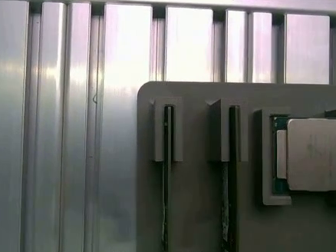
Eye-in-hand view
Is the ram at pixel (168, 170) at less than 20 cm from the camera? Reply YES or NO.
YES.

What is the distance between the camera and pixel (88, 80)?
19.3 cm.

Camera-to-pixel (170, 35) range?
20.2 cm.

